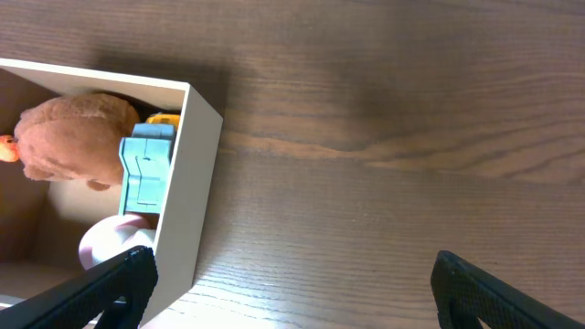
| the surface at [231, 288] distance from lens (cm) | 30.6 |
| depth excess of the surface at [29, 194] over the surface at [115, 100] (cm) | 4.2 |
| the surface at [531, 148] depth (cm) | 31.0 |
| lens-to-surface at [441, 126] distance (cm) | 31.8 |
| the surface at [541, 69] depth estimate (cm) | 32.0 |
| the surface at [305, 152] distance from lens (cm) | 32.2 |
